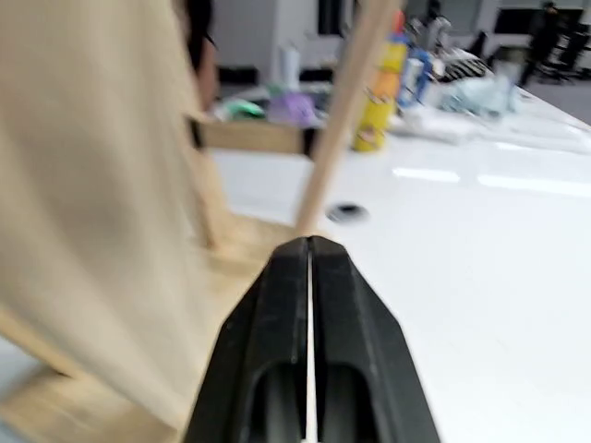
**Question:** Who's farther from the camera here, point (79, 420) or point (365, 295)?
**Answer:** point (79, 420)

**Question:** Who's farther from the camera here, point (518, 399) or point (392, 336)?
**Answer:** point (518, 399)

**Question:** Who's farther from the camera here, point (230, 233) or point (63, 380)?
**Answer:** point (230, 233)

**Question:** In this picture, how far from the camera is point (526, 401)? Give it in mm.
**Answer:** 176 mm

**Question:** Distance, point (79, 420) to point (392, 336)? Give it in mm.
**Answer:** 210 mm

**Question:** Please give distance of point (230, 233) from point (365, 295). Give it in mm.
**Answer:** 254 mm

